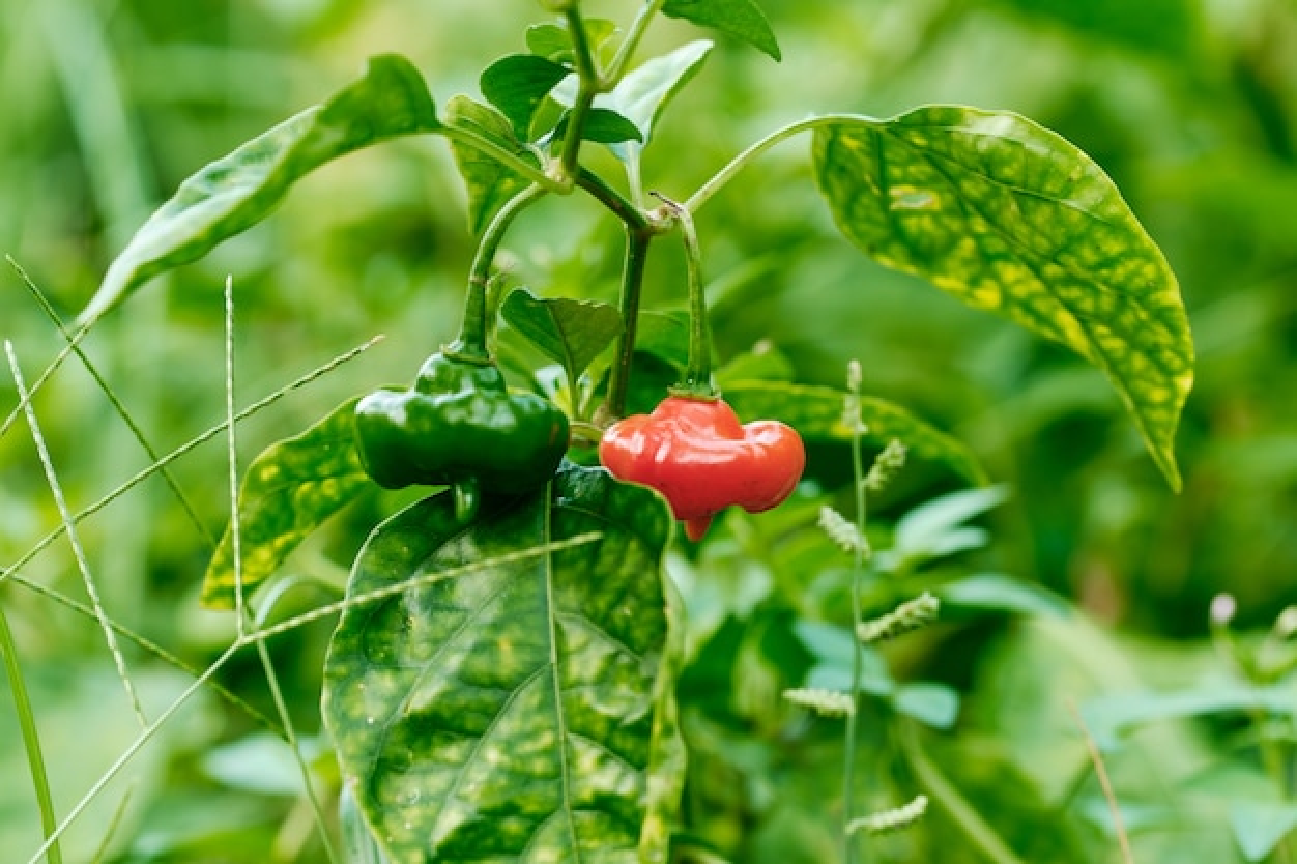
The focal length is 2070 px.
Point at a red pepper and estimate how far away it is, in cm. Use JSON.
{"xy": [705, 458], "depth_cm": 46.8}
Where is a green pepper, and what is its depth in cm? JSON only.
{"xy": [460, 432], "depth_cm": 44.7}
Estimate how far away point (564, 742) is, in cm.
44.3
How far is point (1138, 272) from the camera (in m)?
0.481
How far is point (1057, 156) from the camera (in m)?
0.473
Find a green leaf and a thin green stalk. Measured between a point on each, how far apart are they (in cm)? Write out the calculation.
Green leaf: pixel (1018, 243), depth: about 50.0 cm
Thin green stalk: pixel (112, 400), depth: about 48.9 cm
Offset across the image: about 21.9 cm
Depth offset = 50.0 - 48.9 = 1.1 cm
Total distance = sqrt(offset across the image^2 + depth offset^2) = sqrt(21.9^2 + 1.1^2) = 21.9 cm
